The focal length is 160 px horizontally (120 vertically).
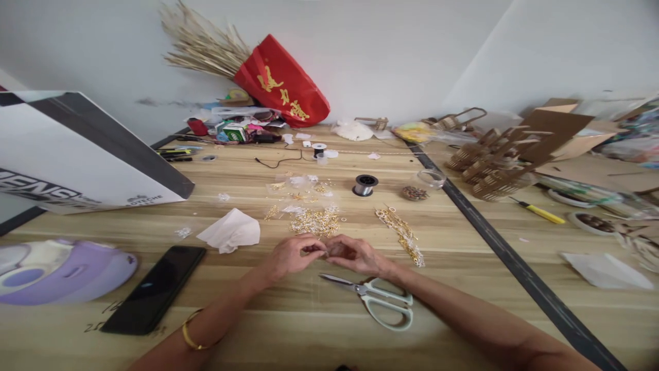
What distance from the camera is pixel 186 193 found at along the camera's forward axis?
483 mm

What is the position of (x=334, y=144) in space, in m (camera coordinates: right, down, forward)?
(0.053, -0.279, 0.757)

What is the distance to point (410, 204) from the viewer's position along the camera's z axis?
1.578 feet

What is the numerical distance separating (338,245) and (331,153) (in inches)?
20.18

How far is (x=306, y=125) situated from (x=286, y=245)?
89.5 cm

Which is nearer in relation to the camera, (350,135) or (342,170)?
(342,170)

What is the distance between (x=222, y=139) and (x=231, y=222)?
0.59 meters

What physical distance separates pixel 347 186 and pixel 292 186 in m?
0.18

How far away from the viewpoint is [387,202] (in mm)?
486

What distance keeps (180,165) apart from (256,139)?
12.76 inches

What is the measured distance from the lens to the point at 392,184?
21.62 inches

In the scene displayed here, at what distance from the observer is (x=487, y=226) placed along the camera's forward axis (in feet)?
1.43

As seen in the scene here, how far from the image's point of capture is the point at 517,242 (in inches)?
15.81

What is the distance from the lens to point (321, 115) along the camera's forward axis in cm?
84.6

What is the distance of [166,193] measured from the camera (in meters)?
0.43

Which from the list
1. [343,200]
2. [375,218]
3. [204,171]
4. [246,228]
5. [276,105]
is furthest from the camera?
[276,105]

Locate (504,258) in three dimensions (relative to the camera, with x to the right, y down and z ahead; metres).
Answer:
(0.418, 0.212, 0.367)

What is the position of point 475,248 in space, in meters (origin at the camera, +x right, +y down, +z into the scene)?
(0.366, 0.188, 0.382)

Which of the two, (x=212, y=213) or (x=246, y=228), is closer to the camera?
(x=246, y=228)

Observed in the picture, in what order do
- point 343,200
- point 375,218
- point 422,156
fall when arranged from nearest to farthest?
point 375,218 < point 343,200 < point 422,156

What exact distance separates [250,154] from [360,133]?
566 millimetres

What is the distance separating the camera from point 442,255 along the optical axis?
363 millimetres

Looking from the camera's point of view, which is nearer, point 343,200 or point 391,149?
point 343,200
